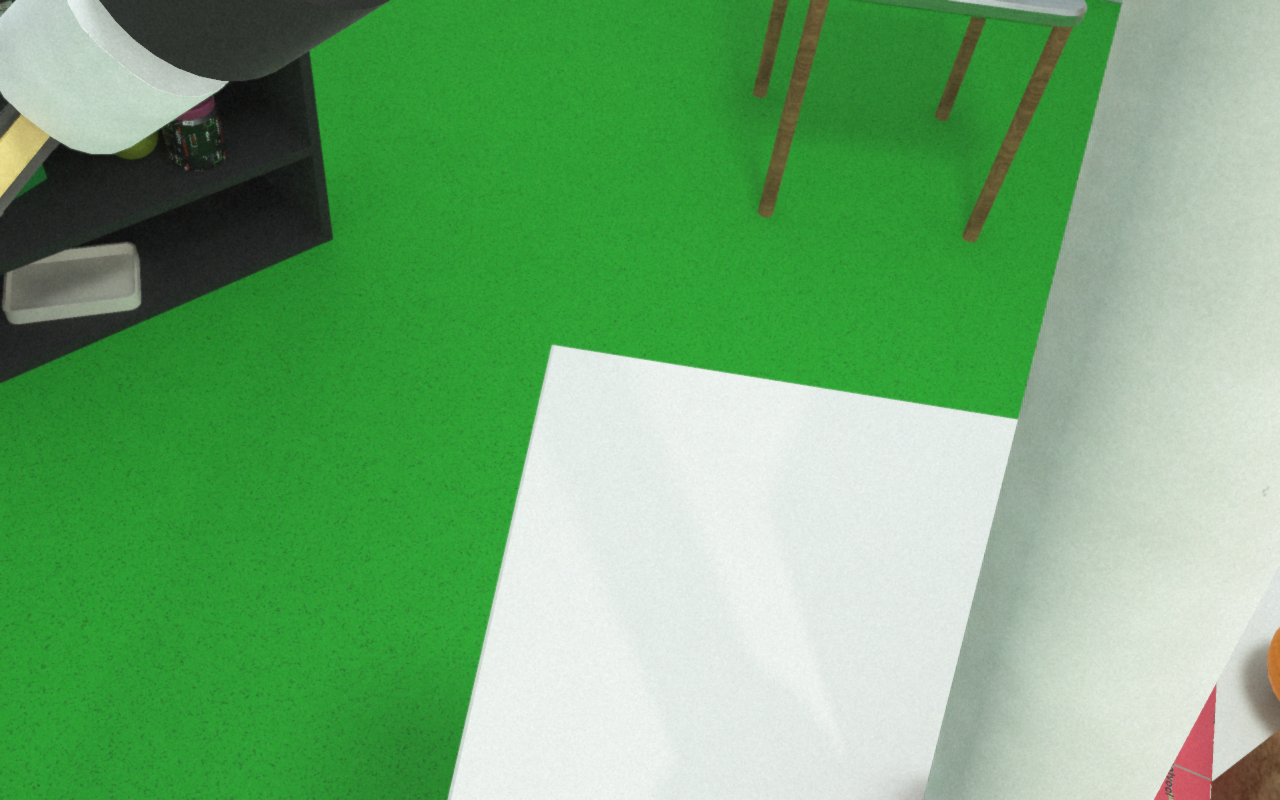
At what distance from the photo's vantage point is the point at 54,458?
147.3 cm

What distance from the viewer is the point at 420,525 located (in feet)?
4.822

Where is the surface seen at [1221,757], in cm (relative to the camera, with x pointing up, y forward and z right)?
(-20.2, 61.9, 32.8)

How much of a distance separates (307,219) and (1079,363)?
5.835 ft

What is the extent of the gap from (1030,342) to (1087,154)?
1.782 meters

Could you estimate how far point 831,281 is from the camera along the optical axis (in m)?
1.888

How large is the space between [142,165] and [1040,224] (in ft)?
5.076

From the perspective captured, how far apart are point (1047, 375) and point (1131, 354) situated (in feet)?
0.070

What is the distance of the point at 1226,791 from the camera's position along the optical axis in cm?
45.7

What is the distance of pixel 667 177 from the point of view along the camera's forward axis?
6.644 feet

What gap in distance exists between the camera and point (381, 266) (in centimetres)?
178.5

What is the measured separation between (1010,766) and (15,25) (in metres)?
0.316

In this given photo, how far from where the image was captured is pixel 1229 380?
152 millimetres

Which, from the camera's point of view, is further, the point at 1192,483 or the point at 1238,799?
the point at 1238,799

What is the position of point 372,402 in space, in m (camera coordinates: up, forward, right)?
(-0.004, 1.598, -0.390)

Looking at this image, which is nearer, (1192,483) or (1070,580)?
(1192,483)

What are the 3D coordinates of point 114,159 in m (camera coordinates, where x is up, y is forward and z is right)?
(0.348, 1.588, -0.761)

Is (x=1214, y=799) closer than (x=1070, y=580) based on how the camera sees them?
No

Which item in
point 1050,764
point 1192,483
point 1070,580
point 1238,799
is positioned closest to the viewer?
point 1192,483

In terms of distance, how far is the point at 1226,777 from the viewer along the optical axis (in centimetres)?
45.8

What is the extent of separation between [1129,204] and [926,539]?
0.570 meters

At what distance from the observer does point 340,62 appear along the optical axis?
2.145 metres

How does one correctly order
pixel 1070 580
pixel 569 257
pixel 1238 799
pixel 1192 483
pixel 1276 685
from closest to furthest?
pixel 1192 483
pixel 1070 580
pixel 1238 799
pixel 1276 685
pixel 569 257
